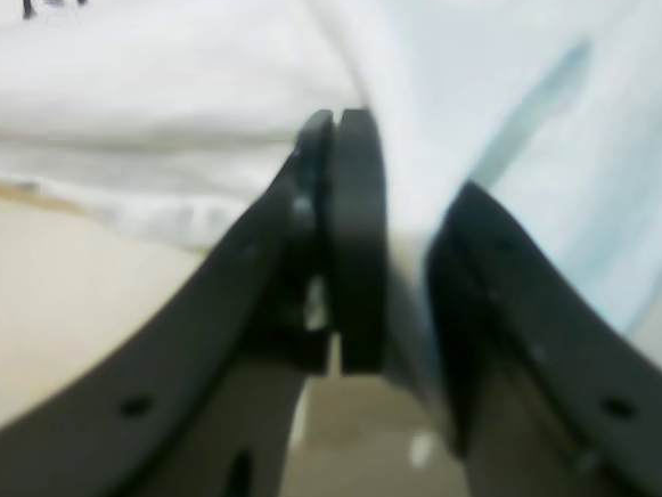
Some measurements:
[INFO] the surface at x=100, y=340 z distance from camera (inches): 9.2
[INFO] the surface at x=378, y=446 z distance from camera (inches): 8.2
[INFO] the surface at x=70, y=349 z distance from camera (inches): 9.4
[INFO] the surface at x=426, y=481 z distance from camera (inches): 8.1
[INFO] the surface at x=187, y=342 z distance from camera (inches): 2.9
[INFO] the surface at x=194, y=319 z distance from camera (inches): 3.0
